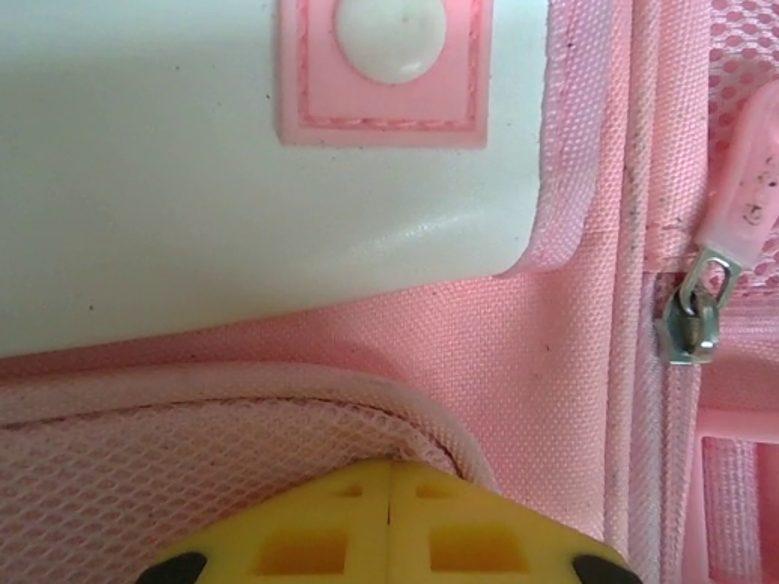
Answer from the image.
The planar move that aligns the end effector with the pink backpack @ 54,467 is 4 cm to the left and 2 cm up.
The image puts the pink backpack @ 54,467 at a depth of 7 cm.
